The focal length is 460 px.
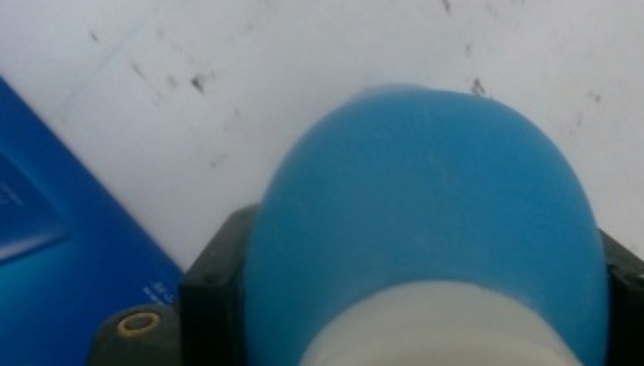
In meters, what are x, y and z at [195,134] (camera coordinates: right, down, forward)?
(-0.067, -0.026, 0.250)

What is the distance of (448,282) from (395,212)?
13mm

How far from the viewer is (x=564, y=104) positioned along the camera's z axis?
0.22m

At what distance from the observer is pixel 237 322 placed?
77 mm

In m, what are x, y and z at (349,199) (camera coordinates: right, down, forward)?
(0.004, 0.003, 0.073)

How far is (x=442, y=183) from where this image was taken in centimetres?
7.1

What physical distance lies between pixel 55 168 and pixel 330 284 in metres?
0.22

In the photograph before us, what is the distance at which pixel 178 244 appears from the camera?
264mm

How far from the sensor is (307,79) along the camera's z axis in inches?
9.35

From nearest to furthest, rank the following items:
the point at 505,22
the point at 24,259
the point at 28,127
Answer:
the point at 24,259 < the point at 505,22 < the point at 28,127

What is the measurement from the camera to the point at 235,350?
0.08m

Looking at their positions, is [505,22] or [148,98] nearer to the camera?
[505,22]

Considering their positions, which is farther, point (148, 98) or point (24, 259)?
point (148, 98)

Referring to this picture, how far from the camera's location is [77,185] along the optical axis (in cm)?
24.3

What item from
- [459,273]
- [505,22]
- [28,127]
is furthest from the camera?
[28,127]

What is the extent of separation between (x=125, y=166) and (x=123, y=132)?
1.8cm

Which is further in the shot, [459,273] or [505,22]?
[505,22]

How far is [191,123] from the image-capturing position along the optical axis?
250 mm

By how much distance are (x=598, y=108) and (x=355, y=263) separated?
21.0 centimetres

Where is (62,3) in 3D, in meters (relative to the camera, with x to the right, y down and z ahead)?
(-0.131, -0.091, 0.245)

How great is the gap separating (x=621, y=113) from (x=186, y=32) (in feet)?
0.73

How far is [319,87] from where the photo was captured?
238 millimetres
